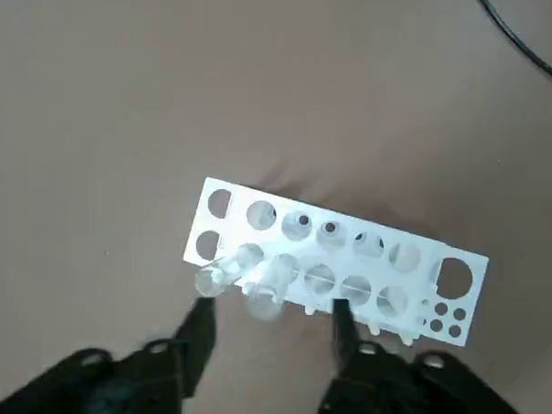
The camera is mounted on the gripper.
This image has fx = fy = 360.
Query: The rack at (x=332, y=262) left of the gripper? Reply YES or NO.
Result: NO.
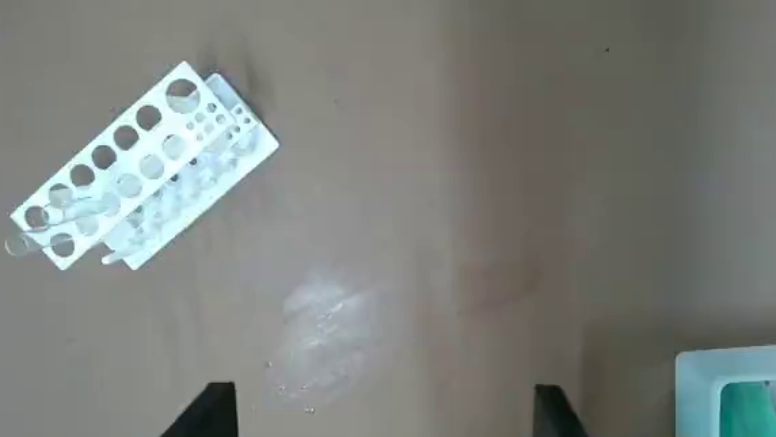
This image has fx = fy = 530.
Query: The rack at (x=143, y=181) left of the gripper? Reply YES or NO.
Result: YES.
